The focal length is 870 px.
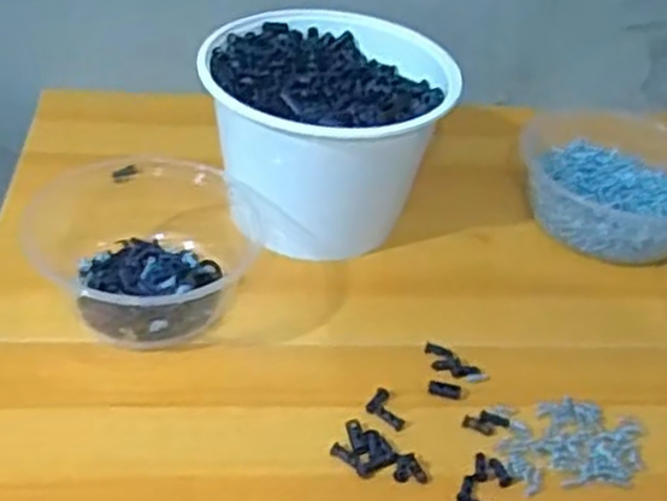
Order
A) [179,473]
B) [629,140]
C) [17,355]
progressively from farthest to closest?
[629,140] → [17,355] → [179,473]

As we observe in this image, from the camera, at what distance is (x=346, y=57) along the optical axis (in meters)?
0.598

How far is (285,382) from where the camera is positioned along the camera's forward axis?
482 millimetres

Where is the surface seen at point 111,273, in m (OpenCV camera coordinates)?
(-0.133, 0.014, 0.521)

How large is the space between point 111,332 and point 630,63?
463 mm

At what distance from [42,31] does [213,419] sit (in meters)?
0.348

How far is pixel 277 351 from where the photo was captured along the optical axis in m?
0.500

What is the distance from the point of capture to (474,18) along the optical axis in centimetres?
66.4

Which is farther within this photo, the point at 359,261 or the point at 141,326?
the point at 359,261

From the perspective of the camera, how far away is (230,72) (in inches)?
20.84

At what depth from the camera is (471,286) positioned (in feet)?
1.839

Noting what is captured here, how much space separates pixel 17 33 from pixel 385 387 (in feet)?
1.286

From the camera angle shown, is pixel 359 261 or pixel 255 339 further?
pixel 359 261

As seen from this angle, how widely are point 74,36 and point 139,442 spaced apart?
344mm

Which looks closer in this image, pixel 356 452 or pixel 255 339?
pixel 356 452

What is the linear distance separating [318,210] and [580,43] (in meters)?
0.294

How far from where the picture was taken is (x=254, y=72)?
54.4cm

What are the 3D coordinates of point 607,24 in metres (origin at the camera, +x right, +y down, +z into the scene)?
(0.214, -0.176, 0.683)

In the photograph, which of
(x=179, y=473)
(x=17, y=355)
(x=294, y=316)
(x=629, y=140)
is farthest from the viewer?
(x=629, y=140)

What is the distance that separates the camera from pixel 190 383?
18.72 inches

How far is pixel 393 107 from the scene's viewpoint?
0.537 m

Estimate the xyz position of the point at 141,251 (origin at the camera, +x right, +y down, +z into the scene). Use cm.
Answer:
(-12.0, 0.0, 54.1)
